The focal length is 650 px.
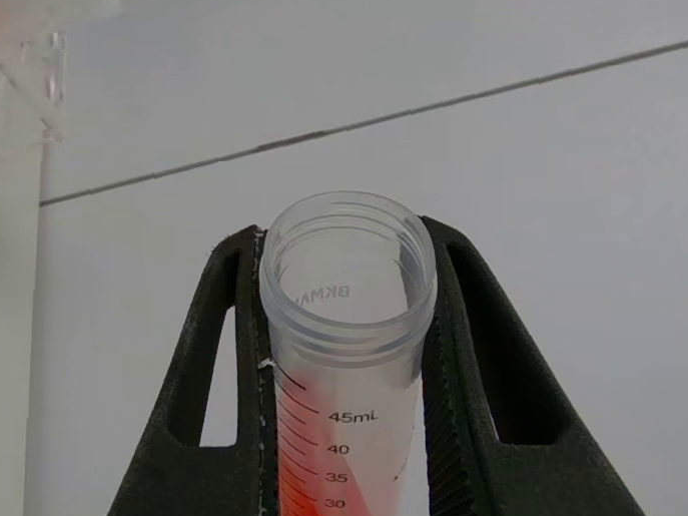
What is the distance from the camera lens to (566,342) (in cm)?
34.0

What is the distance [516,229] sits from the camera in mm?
370

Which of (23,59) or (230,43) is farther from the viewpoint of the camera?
(230,43)

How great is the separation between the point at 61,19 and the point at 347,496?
0.792 ft

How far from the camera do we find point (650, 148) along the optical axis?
37.3 cm

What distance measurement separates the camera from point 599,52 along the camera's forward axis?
15.79 inches

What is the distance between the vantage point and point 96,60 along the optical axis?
0.476m

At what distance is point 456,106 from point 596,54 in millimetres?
85

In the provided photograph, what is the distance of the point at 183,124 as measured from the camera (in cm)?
43.7

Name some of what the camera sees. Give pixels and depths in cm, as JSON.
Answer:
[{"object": "graduated test tube", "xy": [345, 376], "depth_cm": 10.6}]

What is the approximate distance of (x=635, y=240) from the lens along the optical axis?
355 millimetres

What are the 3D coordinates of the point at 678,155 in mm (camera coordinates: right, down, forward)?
(179, -55, 368)

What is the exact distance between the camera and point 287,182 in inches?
15.95

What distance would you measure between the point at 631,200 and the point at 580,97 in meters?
0.071

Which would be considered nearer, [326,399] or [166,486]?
[166,486]

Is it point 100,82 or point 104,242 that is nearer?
point 104,242

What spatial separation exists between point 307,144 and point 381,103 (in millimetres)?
53

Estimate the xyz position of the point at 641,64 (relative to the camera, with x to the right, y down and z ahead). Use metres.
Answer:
(0.170, -0.111, 0.392)
